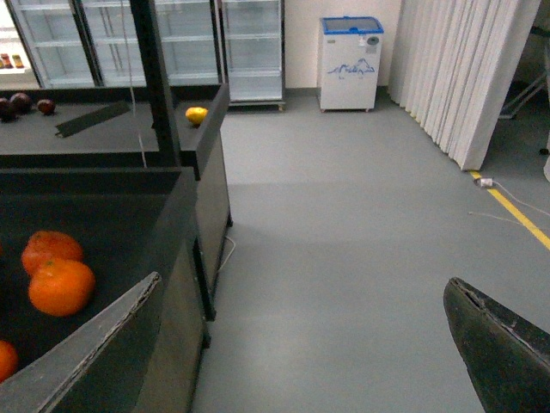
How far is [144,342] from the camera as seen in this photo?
0.087 metres

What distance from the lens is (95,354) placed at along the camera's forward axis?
0.068 m

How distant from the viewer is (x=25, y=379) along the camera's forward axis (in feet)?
0.205

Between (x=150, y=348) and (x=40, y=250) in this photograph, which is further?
(x=40, y=250)

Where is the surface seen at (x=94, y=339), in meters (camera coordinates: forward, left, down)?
(0.072, 0.038, 0.027)

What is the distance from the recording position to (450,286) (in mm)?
99

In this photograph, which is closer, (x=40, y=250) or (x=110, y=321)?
(x=110, y=321)

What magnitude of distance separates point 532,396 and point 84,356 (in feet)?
0.299

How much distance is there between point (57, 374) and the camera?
6.2cm

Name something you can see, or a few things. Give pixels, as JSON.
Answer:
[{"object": "yellow fruit", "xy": [196, 115]}]

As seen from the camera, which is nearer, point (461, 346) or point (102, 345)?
point (102, 345)

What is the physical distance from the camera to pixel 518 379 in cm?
7.4

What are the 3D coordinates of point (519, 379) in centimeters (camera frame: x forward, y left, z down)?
(7.3, -5.3, 3.6)

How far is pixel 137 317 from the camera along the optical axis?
0.082 meters

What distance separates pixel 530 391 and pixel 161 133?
2.903ft

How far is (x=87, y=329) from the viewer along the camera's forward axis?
0.073 metres

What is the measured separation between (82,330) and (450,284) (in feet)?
0.309
